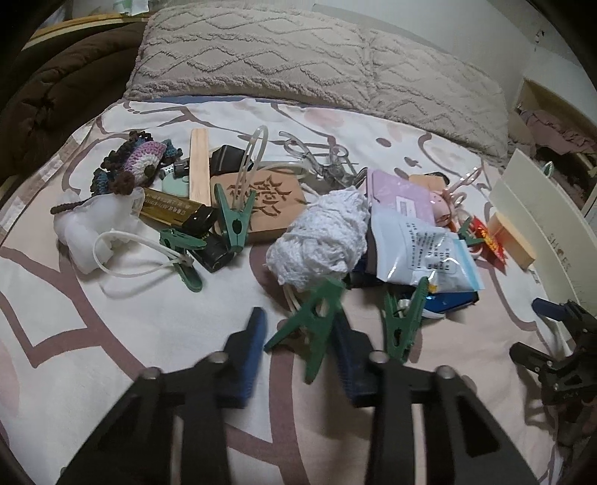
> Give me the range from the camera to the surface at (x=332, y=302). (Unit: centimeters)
9.9 cm from the camera.
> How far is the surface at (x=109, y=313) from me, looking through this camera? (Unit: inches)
3.8 in, roughly.
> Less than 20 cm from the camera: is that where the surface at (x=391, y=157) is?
No
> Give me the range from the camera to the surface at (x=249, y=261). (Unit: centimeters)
It's 15.1 cm away.
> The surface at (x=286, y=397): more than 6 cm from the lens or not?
Yes
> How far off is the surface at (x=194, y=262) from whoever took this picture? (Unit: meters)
Estimated at 0.142 m.
